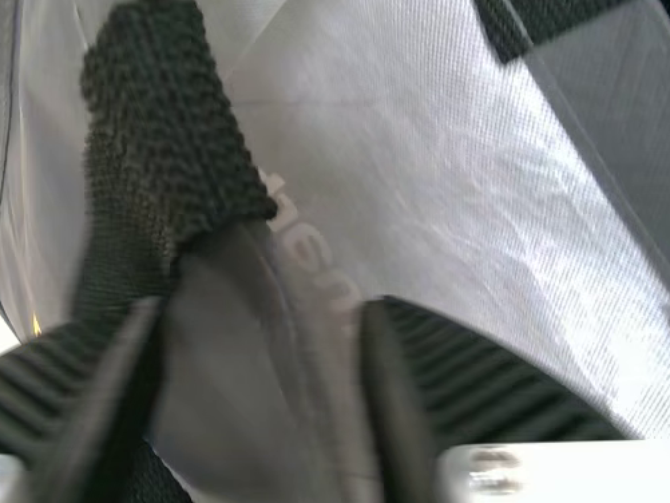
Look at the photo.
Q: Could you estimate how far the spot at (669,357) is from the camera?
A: 18.3 centimetres
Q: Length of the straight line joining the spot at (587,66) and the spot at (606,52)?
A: 0.6 centimetres
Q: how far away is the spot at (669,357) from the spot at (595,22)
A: 11.2 centimetres
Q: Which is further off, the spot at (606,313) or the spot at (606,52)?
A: the spot at (606,313)
